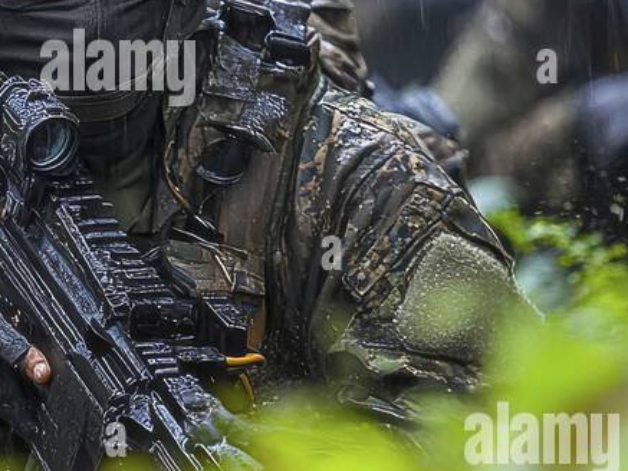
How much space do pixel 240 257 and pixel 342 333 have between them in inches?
8.8

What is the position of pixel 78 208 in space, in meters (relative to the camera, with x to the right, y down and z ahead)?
(-0.39, -0.04, 3.85)

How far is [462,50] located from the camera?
8.59 metres

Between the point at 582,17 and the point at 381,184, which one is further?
the point at 582,17

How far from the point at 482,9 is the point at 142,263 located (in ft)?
16.6

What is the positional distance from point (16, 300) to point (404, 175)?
82 cm

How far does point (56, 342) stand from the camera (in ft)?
12.0

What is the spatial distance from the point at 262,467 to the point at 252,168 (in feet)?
3.50

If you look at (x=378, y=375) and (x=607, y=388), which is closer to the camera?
(x=607, y=388)

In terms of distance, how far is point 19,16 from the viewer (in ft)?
13.2

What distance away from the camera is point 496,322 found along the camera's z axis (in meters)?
4.13

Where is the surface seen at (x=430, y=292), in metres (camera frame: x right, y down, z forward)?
(0.20, 0.10, 4.11)

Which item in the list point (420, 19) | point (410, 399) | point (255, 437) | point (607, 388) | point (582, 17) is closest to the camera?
point (607, 388)

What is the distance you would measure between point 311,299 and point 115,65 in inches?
23.1

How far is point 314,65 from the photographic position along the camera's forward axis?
169 inches

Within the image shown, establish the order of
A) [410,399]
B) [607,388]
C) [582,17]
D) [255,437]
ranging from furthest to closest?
[582,17] > [410,399] > [255,437] > [607,388]

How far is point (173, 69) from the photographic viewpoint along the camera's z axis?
4.11m

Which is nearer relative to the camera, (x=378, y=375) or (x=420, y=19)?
(x=378, y=375)

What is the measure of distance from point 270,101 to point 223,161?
14 cm

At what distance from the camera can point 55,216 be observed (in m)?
3.82

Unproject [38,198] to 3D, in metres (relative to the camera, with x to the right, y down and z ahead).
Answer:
(-0.45, -0.06, 3.83)

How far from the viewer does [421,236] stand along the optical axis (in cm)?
416

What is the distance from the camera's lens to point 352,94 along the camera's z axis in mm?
4581
